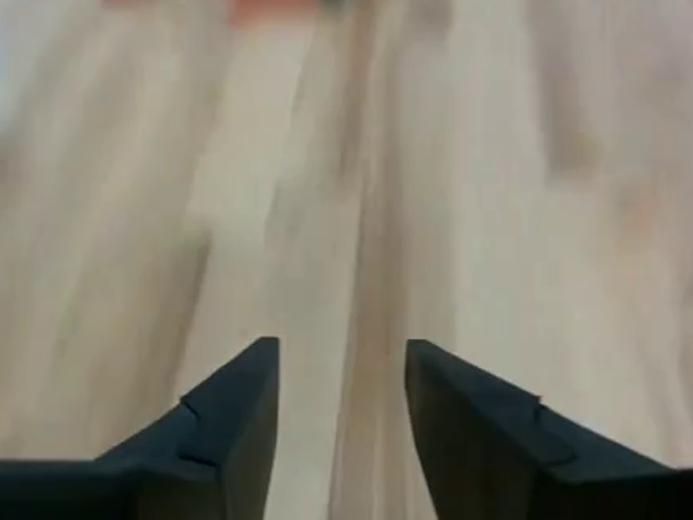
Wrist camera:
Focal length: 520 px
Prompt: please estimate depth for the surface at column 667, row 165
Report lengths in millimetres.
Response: 280 mm

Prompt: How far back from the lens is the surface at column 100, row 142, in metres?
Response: 0.298 m

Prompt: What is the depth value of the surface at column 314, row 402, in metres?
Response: 0.211 m

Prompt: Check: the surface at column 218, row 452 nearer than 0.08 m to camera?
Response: Yep

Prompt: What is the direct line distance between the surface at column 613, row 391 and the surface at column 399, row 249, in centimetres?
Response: 10.5 cm

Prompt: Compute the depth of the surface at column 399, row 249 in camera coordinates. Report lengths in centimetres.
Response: 25.3 cm

